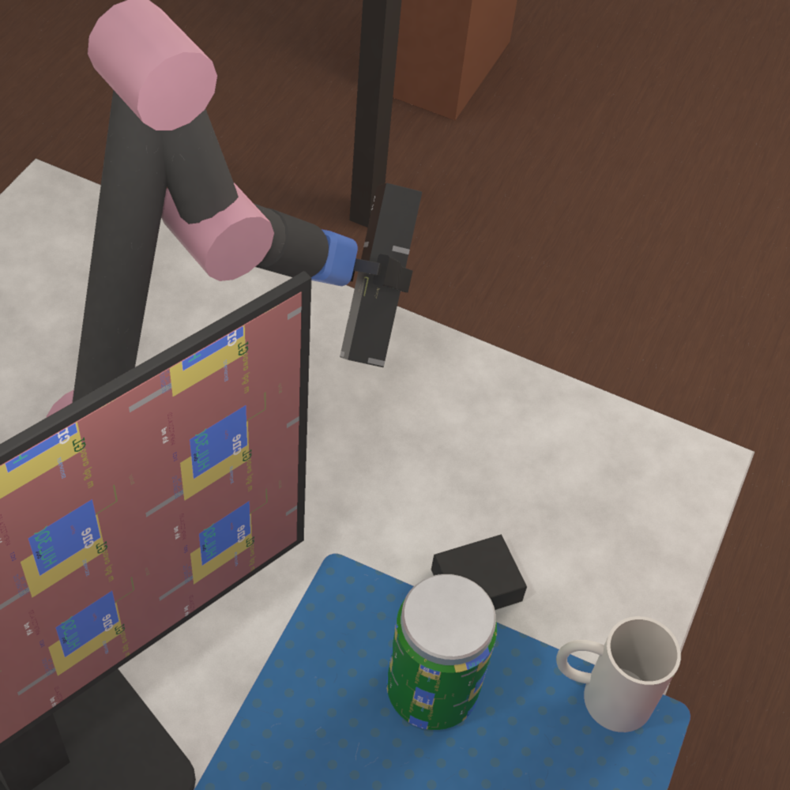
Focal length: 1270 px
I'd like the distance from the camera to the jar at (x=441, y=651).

1.06m

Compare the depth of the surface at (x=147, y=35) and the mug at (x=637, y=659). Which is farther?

the mug at (x=637, y=659)

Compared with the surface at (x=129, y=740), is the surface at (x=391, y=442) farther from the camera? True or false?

true

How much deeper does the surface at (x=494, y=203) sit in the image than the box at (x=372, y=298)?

1.51m

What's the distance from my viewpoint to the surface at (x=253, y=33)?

3.12m

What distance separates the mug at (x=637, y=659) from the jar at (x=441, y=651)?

0.24m

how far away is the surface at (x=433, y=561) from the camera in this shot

1.26m

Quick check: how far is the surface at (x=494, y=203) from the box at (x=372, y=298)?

1.56m

